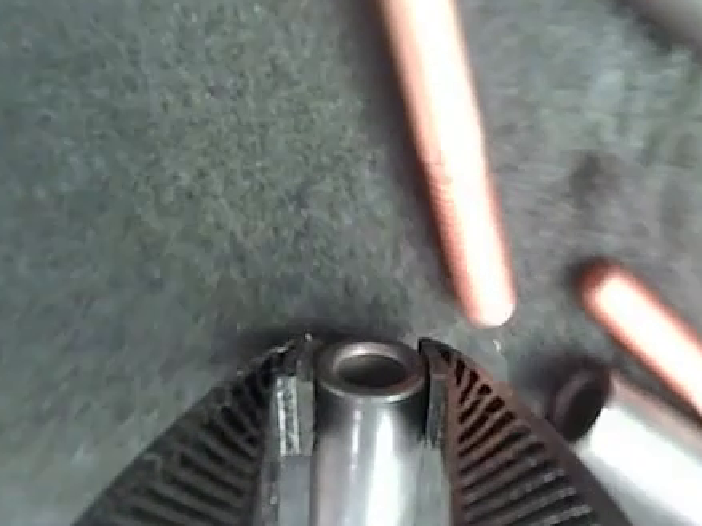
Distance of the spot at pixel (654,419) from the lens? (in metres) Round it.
I'd say 0.12 metres.

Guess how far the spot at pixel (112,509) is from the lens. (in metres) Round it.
The depth is 0.09 metres.

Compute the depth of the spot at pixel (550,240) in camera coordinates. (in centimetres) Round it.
12 centimetres.

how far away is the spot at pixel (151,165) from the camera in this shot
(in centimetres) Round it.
Roughly 12 centimetres from the viewpoint.

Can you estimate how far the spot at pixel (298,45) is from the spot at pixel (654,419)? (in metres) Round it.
Roughly 0.09 metres.

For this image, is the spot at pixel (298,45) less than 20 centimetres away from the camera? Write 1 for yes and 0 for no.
1

